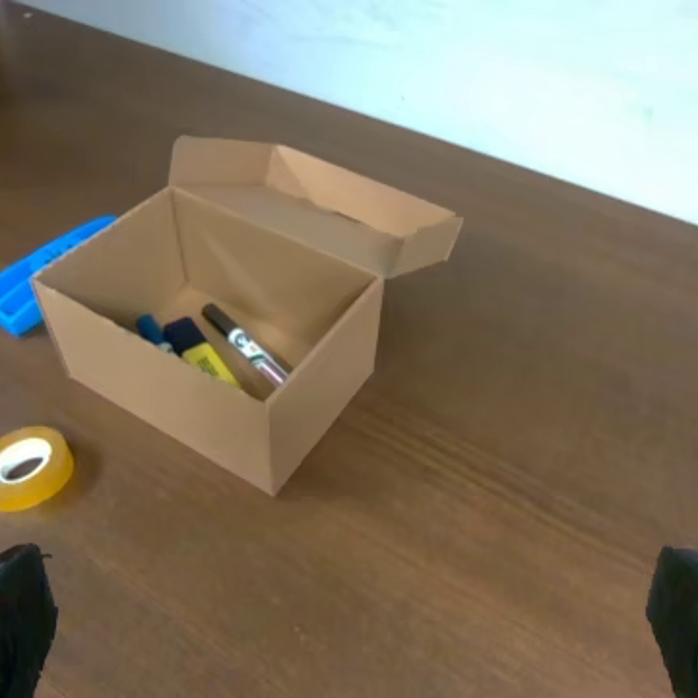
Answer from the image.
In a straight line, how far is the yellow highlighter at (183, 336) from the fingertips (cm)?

Roughly 43 cm.

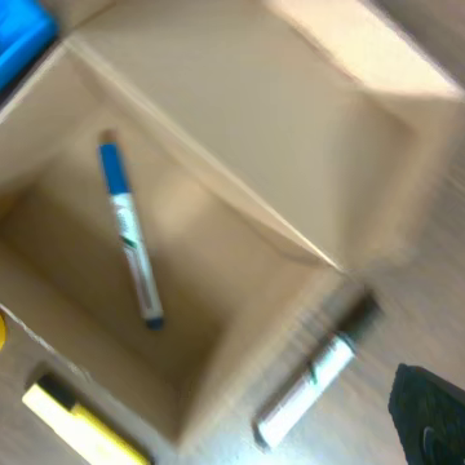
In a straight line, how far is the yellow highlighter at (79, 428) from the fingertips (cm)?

Roughly 26 cm.

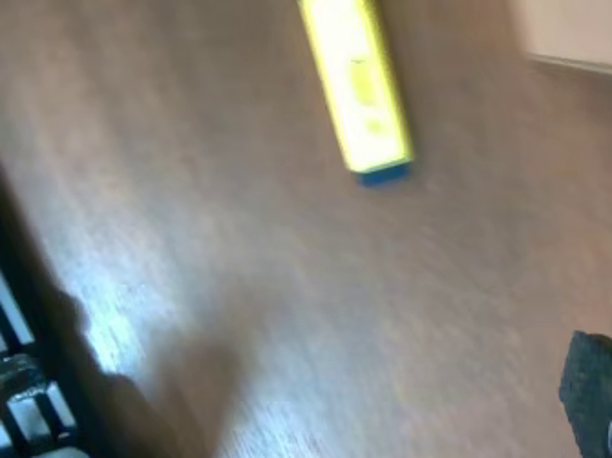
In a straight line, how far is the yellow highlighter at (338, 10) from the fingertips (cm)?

Roughly 17 cm.

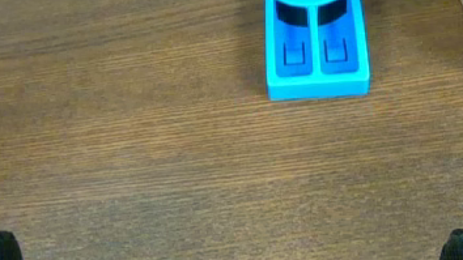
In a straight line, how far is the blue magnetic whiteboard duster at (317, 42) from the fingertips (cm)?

Roughly 15 cm.

